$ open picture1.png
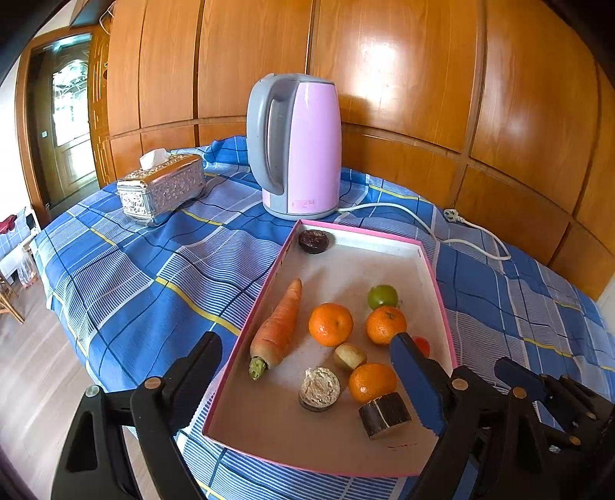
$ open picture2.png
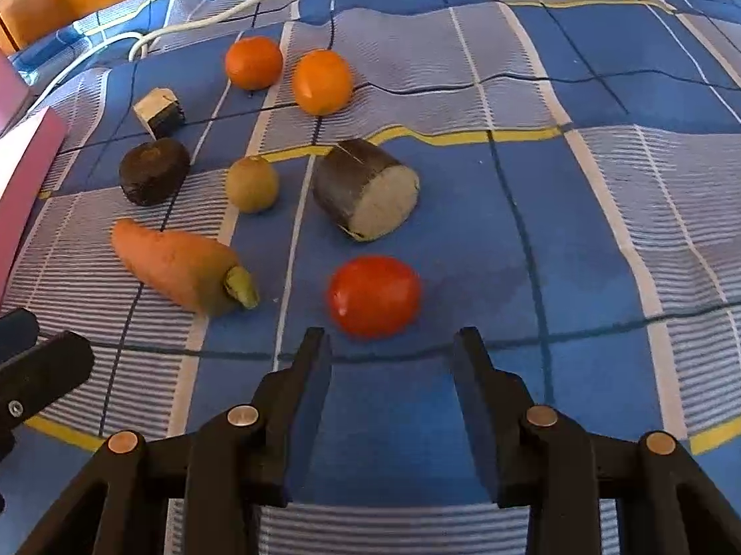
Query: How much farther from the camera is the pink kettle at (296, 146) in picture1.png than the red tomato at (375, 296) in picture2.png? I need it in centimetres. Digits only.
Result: 19
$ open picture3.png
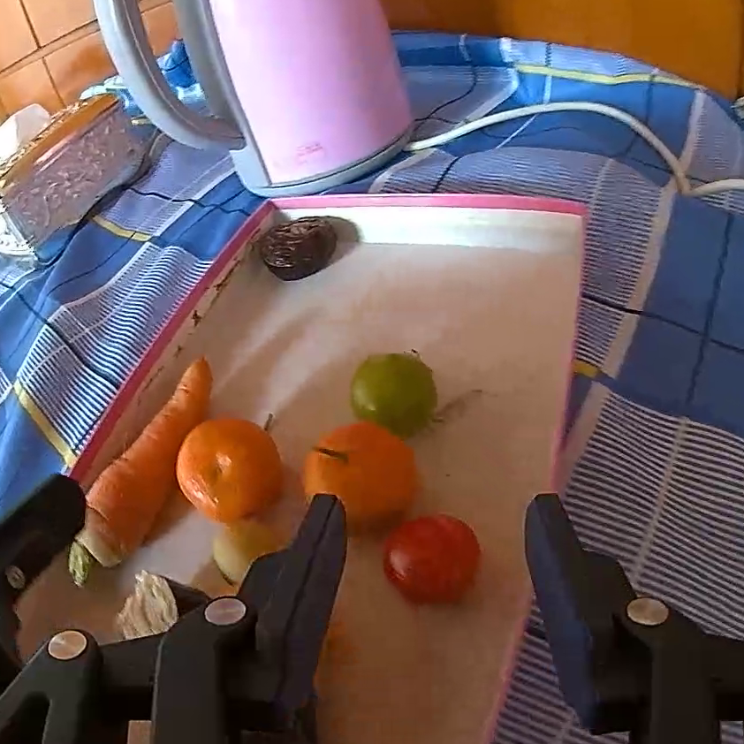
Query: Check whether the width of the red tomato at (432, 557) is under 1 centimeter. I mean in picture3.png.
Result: no
